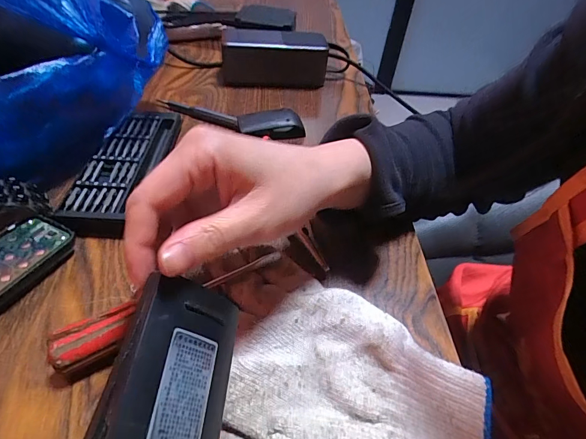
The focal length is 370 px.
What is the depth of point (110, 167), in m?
0.307
